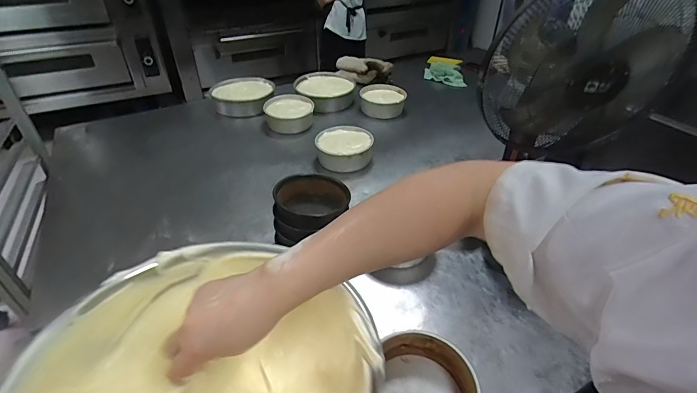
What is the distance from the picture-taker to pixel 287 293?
0.345 metres

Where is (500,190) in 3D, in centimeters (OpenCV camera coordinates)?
(12.4, -0.5, 30.3)

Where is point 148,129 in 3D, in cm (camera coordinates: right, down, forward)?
(-84.7, -28.4, 157.0)

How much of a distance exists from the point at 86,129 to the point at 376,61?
123.2 cm

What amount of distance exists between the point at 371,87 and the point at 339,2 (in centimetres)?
121.6

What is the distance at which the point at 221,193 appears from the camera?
108.7 centimetres

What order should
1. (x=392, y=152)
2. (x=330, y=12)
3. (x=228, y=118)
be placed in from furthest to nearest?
(x=330, y=12) → (x=228, y=118) → (x=392, y=152)

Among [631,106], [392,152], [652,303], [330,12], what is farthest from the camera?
[330,12]

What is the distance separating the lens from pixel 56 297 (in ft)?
2.953

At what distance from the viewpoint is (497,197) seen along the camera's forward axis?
30.2 centimetres

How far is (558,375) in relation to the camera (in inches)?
27.13

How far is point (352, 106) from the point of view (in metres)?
1.570

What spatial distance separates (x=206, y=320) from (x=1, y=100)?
135.4cm

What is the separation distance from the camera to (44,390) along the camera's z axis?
1.284ft

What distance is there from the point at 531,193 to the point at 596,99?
0.846 metres

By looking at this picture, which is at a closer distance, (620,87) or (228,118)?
(620,87)

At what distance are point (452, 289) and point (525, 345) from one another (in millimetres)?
177

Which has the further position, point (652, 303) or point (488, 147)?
point (488, 147)

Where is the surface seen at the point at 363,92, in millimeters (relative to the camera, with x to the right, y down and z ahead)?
(63, -443, 1580)

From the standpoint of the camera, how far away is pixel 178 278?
517 mm

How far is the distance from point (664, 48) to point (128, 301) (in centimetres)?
118.9

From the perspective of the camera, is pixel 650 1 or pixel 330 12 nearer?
pixel 650 1

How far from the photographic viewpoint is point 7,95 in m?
1.188
